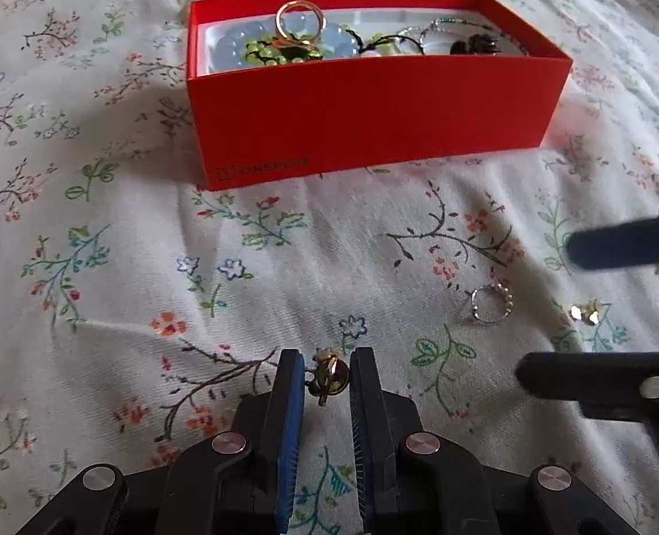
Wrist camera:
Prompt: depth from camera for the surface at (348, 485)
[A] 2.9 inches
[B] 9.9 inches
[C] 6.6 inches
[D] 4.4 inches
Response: [D] 4.4 inches

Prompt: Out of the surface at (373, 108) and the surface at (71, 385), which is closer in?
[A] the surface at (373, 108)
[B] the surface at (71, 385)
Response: [B] the surface at (71, 385)

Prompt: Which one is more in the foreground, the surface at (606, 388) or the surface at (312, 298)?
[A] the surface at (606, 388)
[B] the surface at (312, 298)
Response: [A] the surface at (606, 388)

